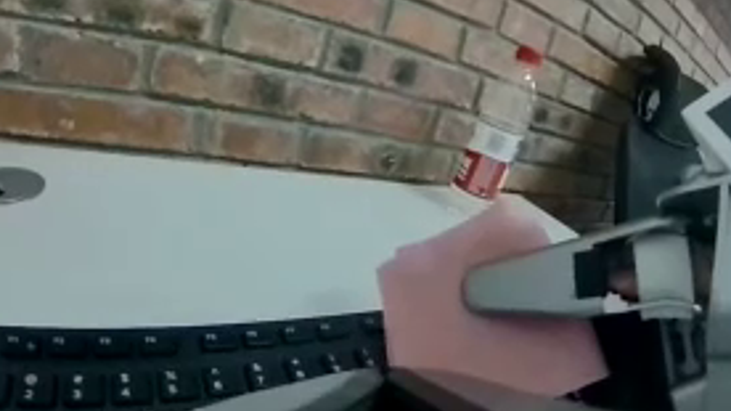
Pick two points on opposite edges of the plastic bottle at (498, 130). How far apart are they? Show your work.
Actual size: about 19.2 cm
Endpoints: (476, 197), (526, 48)
Size in pixels = sqrt((526 - 476)^2 + (197 - 48)^2) = 157 px
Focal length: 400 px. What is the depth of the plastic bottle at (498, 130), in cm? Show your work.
Depth = focal length * actual size / size in pixels = 400 * 19.2 / 157 = 48.9 cm
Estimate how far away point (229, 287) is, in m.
0.26
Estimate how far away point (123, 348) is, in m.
0.15
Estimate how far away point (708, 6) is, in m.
0.80
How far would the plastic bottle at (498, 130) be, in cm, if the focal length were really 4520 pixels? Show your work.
Depth = focal length * actual size / size in pixels = 4520 * 19.2 / 157 = 552.8 cm
